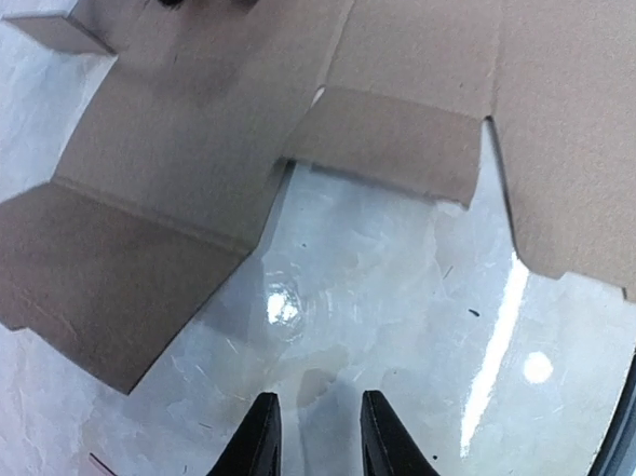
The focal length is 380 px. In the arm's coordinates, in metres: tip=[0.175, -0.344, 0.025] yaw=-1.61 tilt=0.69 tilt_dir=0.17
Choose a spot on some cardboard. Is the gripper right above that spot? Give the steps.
Cardboard: at (225, 76)
Going straight down, the gripper lands at: (328, 390)
Gap right in the picture ≈ -0.037 m
Gap up in the picture ≈ 0.113 m
Picture right, in the arm's axes = (cos(yaw), sin(yaw)) = (cos(-1.61), sin(-1.61)) = (-0.039, -0.999)
Picture up, in the arm's axes = (-sin(yaw), cos(yaw)) = (0.999, -0.039)
Move = gap right · picture right + gap up · picture up = -0.037 · (-0.039, -0.999) + 0.113 · (0.999, -0.039) = (0.114, 0.033) m
Target = tip + move = (0.175, -0.344) + (0.114, 0.033) = (0.289, -0.311) m
Distance to move = √(0.114² + 0.033²) = 0.119 m
Lined up (within 0.02 m)? 0.119 ≥ 0.02, so no
